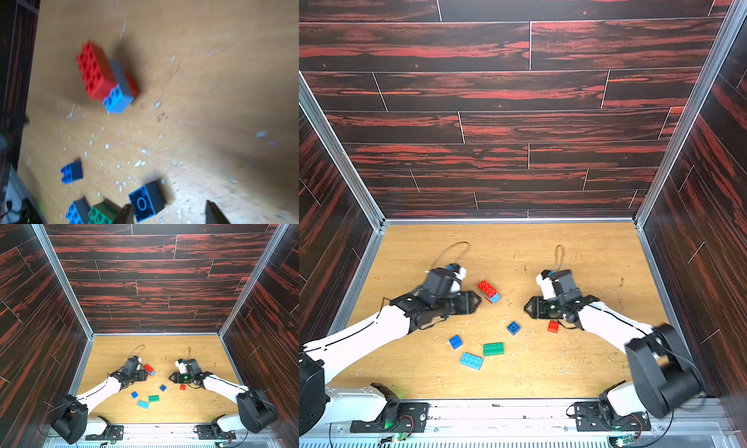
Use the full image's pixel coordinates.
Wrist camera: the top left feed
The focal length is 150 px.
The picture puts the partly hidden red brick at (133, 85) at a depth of 0.20 meters.
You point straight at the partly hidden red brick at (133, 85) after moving 0.05 meters left and 0.05 meters up.
